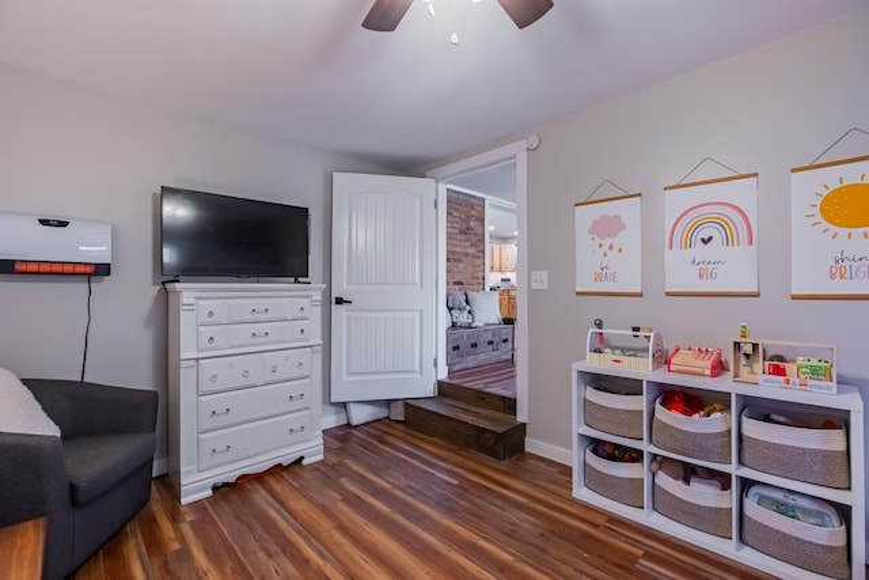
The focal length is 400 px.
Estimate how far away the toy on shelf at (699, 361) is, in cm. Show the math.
Edges: (667, 357), (724, 364)
Real span ~ 27.7 cm
Apparent span = sqrt((724 - 667)**2 + (364 - 357)**2) = 57 px
Depth = focal length * real span / apparent span = 400 * 27.7 / 57 = 194.4 cm
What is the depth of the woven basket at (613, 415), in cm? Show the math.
Edges: (583, 411), (643, 411)
Real span ~ 31.1 cm
Apparent span = 643 - 583 = 60 px
Depth = focal length * real span / apparent span = 400 * 31.1 / 60 = 207.3 cm
